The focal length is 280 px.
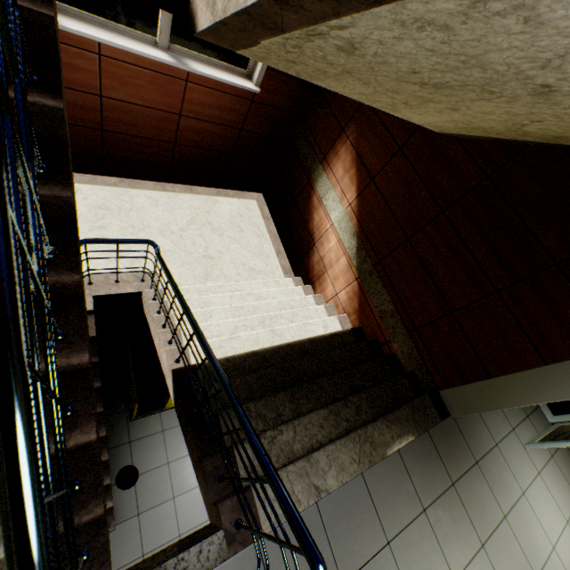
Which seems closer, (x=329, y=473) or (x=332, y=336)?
(x=329, y=473)

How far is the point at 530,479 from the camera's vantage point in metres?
3.32

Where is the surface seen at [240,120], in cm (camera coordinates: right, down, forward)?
(-72, -269, 467)

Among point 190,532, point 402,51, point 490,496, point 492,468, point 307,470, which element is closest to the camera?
point 402,51

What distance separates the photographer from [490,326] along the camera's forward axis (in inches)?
113

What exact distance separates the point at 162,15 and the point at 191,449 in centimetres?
464

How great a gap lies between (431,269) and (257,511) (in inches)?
114

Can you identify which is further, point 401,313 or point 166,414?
point 166,414

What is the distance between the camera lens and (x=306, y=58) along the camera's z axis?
151cm

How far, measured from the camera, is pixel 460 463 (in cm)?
296

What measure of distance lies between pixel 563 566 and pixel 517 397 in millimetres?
1943

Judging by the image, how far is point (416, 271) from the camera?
137 inches

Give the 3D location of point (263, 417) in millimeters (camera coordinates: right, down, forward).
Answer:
(-201, 1217, 2623)

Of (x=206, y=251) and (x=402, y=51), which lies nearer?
(x=402, y=51)

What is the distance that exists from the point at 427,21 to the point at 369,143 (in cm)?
329

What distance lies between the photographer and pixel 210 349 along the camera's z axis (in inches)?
82.7

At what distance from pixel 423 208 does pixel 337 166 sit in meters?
1.63

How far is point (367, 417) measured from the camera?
2.93m

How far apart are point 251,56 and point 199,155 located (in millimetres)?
3644

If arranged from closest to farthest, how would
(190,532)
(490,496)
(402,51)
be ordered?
(402,51) → (490,496) → (190,532)

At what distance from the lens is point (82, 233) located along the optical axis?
162 inches

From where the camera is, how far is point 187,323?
11.9 feet

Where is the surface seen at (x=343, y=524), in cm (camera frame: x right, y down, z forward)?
(44, 181, 216)
